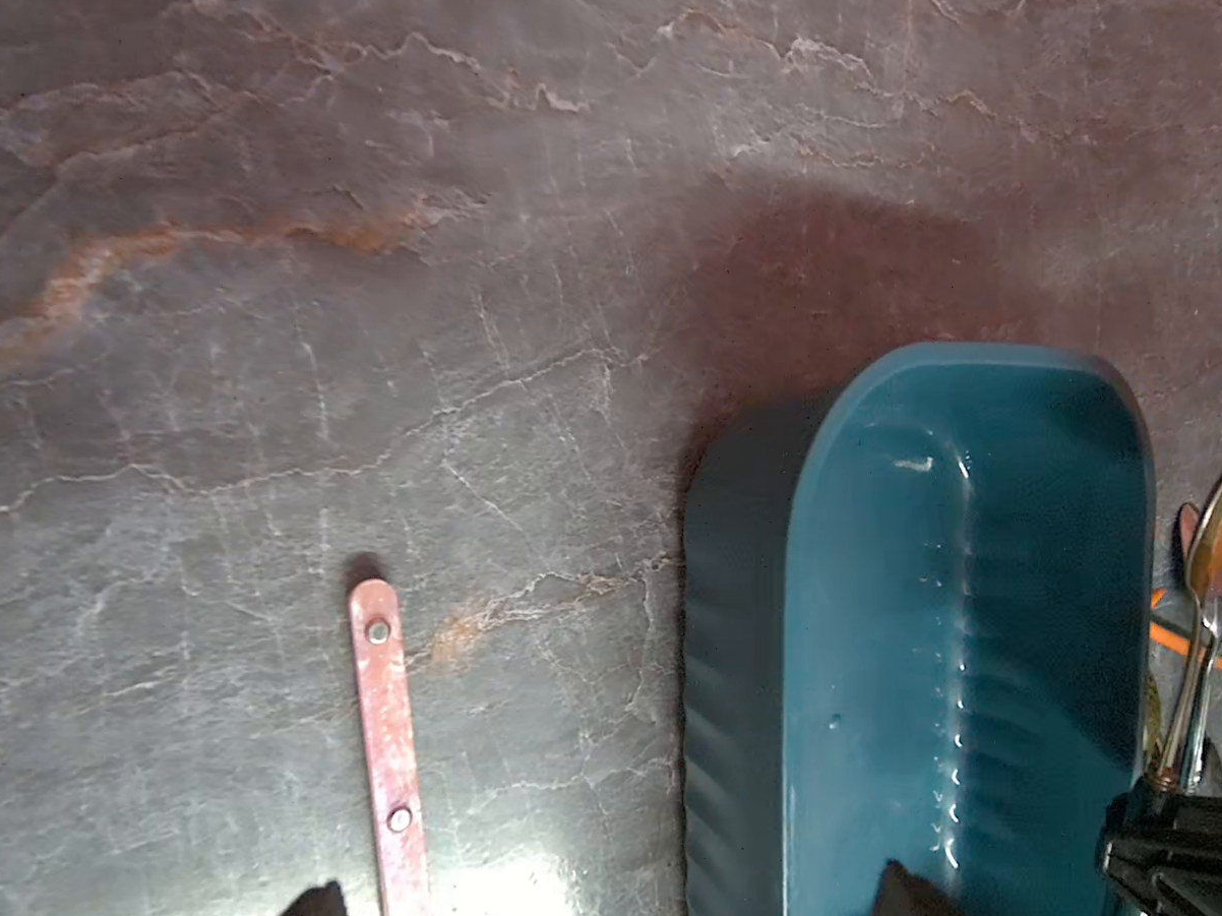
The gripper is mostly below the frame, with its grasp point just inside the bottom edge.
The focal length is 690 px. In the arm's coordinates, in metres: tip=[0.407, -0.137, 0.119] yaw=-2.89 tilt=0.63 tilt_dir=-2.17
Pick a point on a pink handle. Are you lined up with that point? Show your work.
Pink handle: at (391, 746)
Spot straight below the gripper: (430, 700)
Gap right in the image ≈ -0.012 m
Gap up in the image ≈ -0.007 m
Image right, in the arm's axes = (cos(yaw), sin(yaw)) = (cos(-2.89), sin(-2.89)) = (-0.969, -0.249)
Image up, in the arm's axes = (-sin(yaw), cos(yaw)) = (0.249, -0.969)
Move = gap right × image right + gap up × image up = -0.012 × (-0.969, -0.249) + (-0.007) × (0.249, -0.969) = (0.010, 0.010) m
Target = tip + move = (0.407, -0.137) + (0.010, 0.010) = (0.417, -0.127) m
Distance to move = √(0.010² + 0.010²) = 0.014 m
Lined up (within 0.02 m)? 0.014 < 0.02, so yes
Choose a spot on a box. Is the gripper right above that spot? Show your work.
Box: at (745, 726)
Spot straight below the gripper: (430, 700)
Gap right in the image ≈ 0.072 m
Gap up in the image ≈ -0.005 m
Image right, in the arm's axes = (cos(yaw), sin(yaw)) = (cos(-2.89), sin(-2.89)) = (-0.969, -0.249)
Image up, in the arm's axes = (-sin(yaw), cos(yaw)) = (0.249, -0.969)
Move = gap right × image right + gap up × image up = 0.072 × (-0.969, -0.249) + (-0.005) × (0.249, -0.969) = (-0.071, -0.013) m
Target = tip + move = (0.407, -0.137) + (-0.071, -0.013) = (0.336, -0.150) m
Distance to move = √((-0.071)² + (-0.013)²) = 0.072 m
Lined up (within 0.02 m)? 0.072 ≥ 0.02, so no
